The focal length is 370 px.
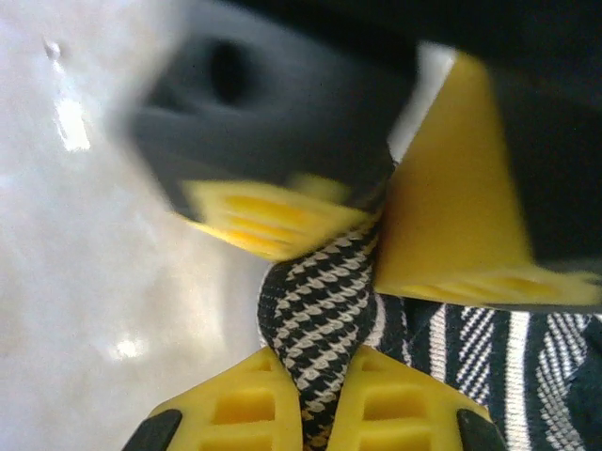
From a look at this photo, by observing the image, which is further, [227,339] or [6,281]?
[227,339]

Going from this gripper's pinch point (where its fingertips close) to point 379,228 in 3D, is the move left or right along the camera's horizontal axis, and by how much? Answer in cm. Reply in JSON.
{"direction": "right", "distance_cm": 1.7}

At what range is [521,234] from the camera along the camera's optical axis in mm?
41

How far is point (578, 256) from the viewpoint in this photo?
0.035 metres

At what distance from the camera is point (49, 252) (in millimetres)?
86

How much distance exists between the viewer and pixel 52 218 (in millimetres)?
87

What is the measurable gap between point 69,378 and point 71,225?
35mm

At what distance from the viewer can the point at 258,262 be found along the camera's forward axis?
0.111 m

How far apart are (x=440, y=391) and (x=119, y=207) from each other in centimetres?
8.6

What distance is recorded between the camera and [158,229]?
0.324 feet

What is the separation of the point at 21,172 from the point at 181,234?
39mm

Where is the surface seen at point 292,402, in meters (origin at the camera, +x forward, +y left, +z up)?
(0.067, 0.002, -0.031)

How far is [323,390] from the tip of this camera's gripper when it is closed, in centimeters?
2.0

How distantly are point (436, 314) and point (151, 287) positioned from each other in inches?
3.69

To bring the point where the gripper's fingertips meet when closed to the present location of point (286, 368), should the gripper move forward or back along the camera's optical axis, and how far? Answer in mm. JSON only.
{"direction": "back", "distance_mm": 17}

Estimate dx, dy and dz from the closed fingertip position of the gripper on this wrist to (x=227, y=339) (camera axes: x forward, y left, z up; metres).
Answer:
(0.010, 0.021, 0.005)

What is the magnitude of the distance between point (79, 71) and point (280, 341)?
86mm

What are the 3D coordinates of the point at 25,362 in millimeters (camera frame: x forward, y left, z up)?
(80, 60, -29)

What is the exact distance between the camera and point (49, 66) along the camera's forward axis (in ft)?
0.302

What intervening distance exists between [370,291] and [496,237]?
42mm

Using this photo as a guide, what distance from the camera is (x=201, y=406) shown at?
6.5 cm

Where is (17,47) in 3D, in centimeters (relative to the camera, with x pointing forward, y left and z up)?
(8.9, 6.9, 4.4)

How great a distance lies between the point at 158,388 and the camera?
3.64 inches

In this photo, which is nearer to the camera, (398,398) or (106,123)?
(398,398)
